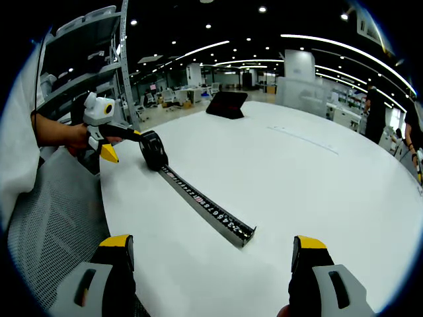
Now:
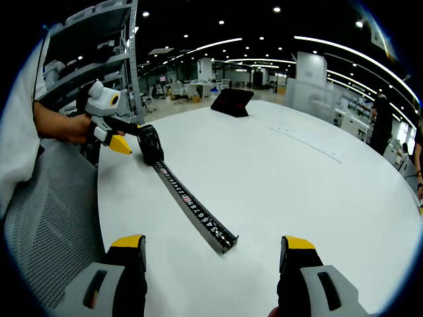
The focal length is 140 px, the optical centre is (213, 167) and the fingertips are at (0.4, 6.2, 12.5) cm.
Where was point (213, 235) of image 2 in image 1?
[230, 230]
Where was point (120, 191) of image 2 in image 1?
[124, 196]
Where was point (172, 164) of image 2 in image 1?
[177, 167]
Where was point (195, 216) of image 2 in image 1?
[210, 215]
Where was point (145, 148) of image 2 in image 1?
[148, 154]
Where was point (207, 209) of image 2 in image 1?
[220, 207]
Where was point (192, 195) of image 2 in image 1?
[203, 195]
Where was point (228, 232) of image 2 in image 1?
[245, 226]
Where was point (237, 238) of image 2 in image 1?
[254, 230]
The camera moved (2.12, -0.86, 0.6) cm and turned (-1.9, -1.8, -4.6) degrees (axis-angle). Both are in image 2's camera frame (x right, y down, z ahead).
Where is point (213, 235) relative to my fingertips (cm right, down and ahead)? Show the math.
Same point in image 1: (230, 230)
Lens distortion: too large to triangulate
Depth ≈ 16.0 cm
Right of the camera ≈ -0.1 cm
Down from the camera ≈ 8.4 cm
Offset = (right, down, depth) - fingertips = (-0.1, 8.4, 16.0) - (0.4, 6.2, 12.5) = (-0.5, 2.2, 3.5) cm
Between the fingers? no
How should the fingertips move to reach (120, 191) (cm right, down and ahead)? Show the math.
Same point in image 1: (124, 196)
Lens distortion: too large to triangulate
Depth ≈ 23.8 cm
Right of the camera ≈ -19.0 cm
Down from the camera ≈ 4.7 cm
Offset = (right, down, depth) - fingertips = (-19.0, 4.7, 23.8) - (0.4, 6.2, 12.5) = (-19.4, -1.5, 11.3) cm
Between the fingers? no
